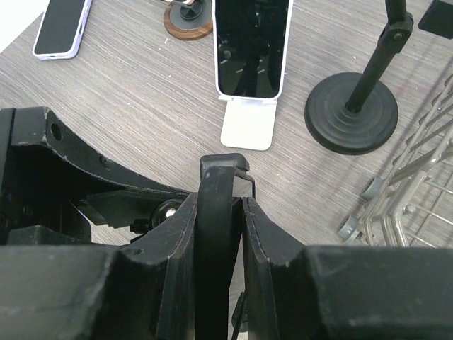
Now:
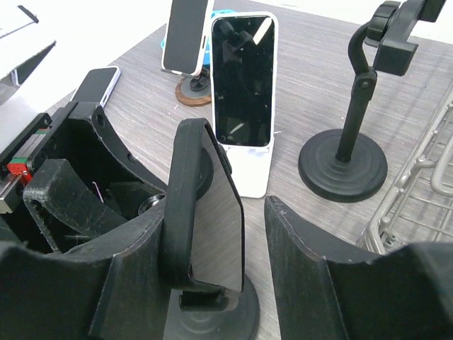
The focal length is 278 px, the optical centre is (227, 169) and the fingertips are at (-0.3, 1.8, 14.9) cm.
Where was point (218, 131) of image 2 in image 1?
[221, 80]
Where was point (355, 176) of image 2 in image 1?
[364, 128]
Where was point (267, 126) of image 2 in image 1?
[277, 76]
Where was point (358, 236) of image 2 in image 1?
[361, 190]
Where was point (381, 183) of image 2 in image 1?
[390, 134]
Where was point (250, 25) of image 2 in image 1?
out of view
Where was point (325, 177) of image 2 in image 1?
[333, 129]
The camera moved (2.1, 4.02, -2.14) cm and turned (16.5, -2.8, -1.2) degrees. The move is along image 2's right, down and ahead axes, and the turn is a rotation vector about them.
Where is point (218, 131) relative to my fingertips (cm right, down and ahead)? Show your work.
Same point in image 1: (221, 80)
Lens distortion: small
Corrected for the turn = (221, 80) rotated by (-16.5, 2.8, 1.2) degrees = (236, 163)
Disparity in y = 163 - 131 = 32 px
Pixels from centre = 163 - 169 = -6 px
Depth = (focal length * move down - pixels from centre * move ahead) / disparity = (278 * 4.02 - (-6) * (-2.14)) / 32 = (1117.56 - 12.84) / 32 = 1104.72 / 32 = 34.5 cm
Right of the camera = (x - centre x) * depth / focal length = (218 - 227) * 34.5 / 278 = -1.1 cm
Down from the camera = (y - centre y) * depth / focal length = (131 - 169) * 34.5 / 278 = -4.7 cm
Offset = (right, down, depth) - fingertips = (-1.1, -4.7, 34.5) - (-0.3, 1.8, 14.9) = (-0.8, -6.5, 19.6) cm
Would the fingertips close on that exact spot? no
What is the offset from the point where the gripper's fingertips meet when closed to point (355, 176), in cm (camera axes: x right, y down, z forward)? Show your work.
Same point in image 1: (364, 128)
Lens distortion: small
Corrected for the turn = (364, 128) rotated by (-16.5, 2.8, 1.2) degrees = (381, 212)
Disparity in y = 212 - 176 = 36 px
Pixels from centre = 212 - 169 = 43 px
Depth = (focal length * move down - pixels from centre * move ahead) / disparity = (278 * 4.02 - 43 * (-2.14)) / 36 = (1117.56 - (-92.02)) / 36 = 1209.58 / 36 = 33.6 cm
Right of the camera = (x - centre x) * depth / focal length = (355 - 227) * 33.6 / 278 = 15.5 cm
Down from the camera = (y - centre y) * depth / focal length = (176 - 169) * 33.6 / 278 = 0.8 cm
Offset = (right, down, depth) - fingertips = (15.5, 0.8, 33.6) - (-0.3, 1.8, 14.9) = (15.8, -1.0, 18.7) cm
Would the fingertips close on that exact spot? no
